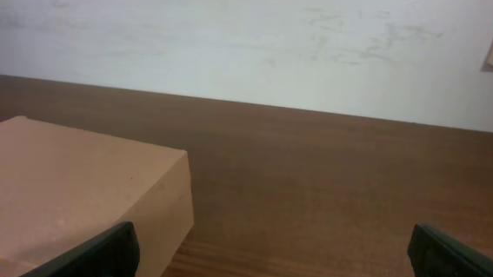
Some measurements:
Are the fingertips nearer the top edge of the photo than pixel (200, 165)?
no
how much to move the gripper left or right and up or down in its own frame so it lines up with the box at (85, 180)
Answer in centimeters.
left: 15.1 cm, then down: 5.5 cm
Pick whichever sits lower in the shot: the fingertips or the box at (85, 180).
the fingertips
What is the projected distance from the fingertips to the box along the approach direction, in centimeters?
about 11.2 cm
